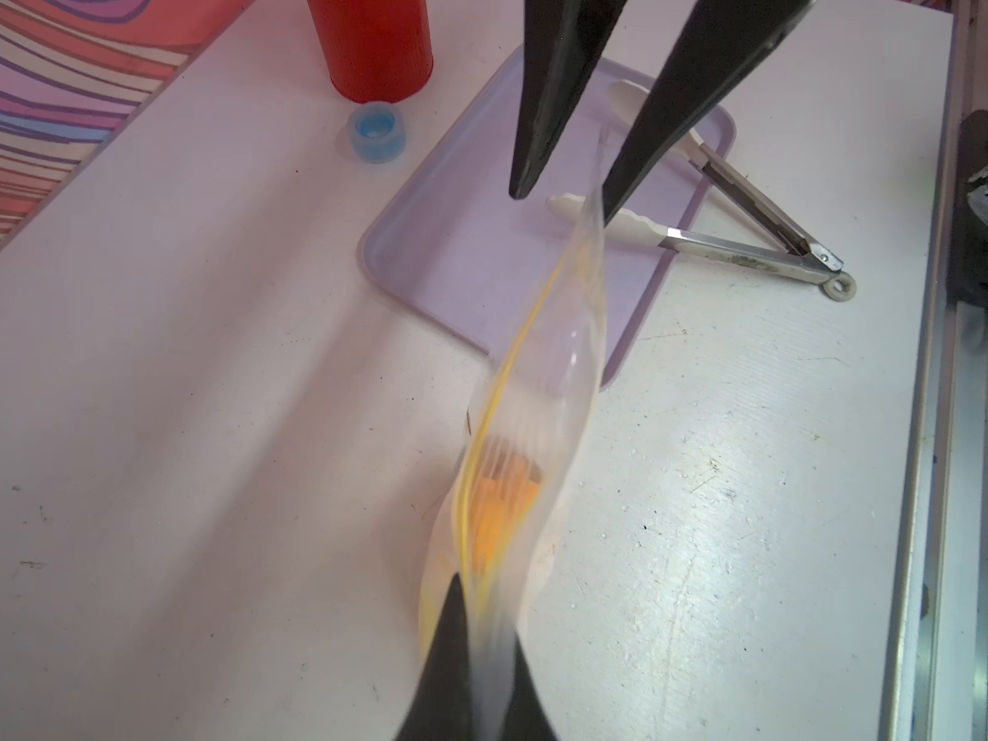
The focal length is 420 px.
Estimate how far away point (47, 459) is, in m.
0.290
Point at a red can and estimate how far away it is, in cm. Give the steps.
Location: (376, 44)
Opposite edges: (323, 51), (431, 51)
Size in pixels = 431 − 323 = 108 px
Physical size ≈ 10.1 cm
Depth = focal length × physical size ÷ size in pixels = 420 × 10.1 ÷ 108 = 39.3 cm
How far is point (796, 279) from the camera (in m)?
0.331
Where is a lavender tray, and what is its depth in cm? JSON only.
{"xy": [459, 251], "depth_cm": 34.3}
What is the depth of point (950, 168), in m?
0.366
